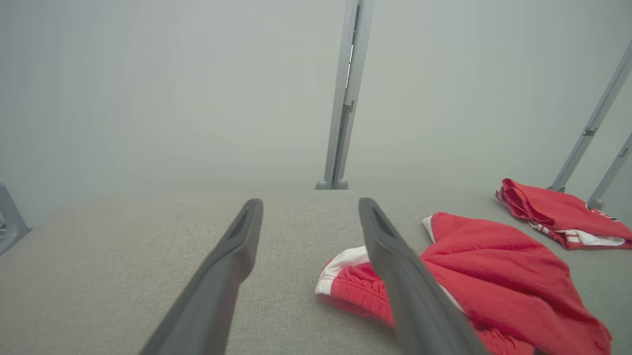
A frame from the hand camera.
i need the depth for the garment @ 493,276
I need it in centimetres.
22.5 cm
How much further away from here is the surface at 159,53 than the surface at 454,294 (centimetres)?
34.7 cm
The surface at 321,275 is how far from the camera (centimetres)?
23.9 cm
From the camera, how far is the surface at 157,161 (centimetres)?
67.4 cm
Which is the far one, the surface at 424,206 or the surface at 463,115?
the surface at 463,115
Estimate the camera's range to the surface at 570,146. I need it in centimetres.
92.4 cm
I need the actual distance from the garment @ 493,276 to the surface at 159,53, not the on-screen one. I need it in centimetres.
75.2 cm
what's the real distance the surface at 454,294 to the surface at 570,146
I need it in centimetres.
117.7 cm
